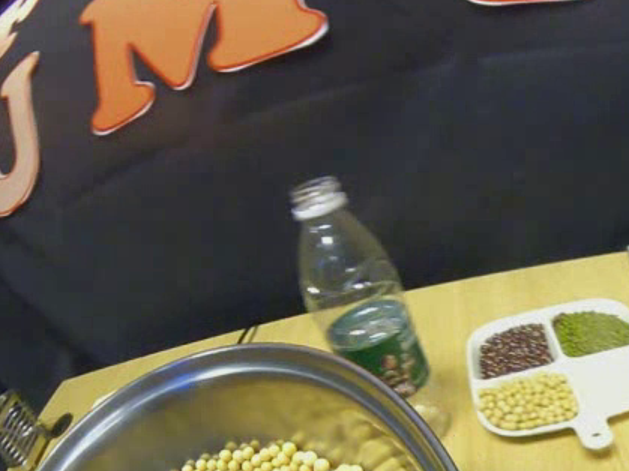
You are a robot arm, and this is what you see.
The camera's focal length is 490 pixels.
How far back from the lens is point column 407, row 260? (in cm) 65.2
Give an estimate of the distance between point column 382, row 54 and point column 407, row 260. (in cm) 31.4
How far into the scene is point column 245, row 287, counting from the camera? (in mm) 705
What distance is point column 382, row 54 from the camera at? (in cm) 56.2
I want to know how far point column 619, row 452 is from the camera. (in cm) 23.3
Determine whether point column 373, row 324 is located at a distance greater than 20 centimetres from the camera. yep
